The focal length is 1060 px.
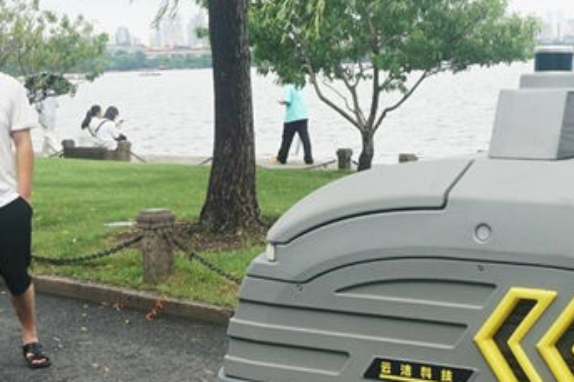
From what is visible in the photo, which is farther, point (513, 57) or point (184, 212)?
point (513, 57)

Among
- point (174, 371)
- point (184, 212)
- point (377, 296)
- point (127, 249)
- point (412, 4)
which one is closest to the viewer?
point (377, 296)

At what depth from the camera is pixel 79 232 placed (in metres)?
10.4

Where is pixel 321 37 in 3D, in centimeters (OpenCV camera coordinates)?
(57, -257, 1809)

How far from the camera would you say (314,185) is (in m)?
14.1

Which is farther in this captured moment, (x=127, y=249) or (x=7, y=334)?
(x=127, y=249)

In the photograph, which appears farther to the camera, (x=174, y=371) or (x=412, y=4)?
(x=412, y=4)

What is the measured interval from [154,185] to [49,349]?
834cm

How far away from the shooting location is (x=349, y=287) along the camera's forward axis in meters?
3.22

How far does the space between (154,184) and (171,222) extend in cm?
716

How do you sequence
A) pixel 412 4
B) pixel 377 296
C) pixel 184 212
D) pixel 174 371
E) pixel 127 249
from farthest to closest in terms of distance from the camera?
pixel 412 4
pixel 184 212
pixel 127 249
pixel 174 371
pixel 377 296

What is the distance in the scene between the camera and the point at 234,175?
9.48m

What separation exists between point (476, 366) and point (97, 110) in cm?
2402

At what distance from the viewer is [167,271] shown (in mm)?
7880

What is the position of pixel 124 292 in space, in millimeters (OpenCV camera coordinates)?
(-1182, 741, 7704)

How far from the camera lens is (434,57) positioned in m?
18.8

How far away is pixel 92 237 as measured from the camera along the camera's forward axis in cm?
997

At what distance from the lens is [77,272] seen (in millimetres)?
8452

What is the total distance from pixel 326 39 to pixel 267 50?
109 cm

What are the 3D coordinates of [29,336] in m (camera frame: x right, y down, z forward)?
(-1.50, 0.85, 6.16)

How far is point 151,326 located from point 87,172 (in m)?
10.5

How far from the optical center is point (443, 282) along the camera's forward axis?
3.07m

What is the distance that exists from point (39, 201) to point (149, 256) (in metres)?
5.71
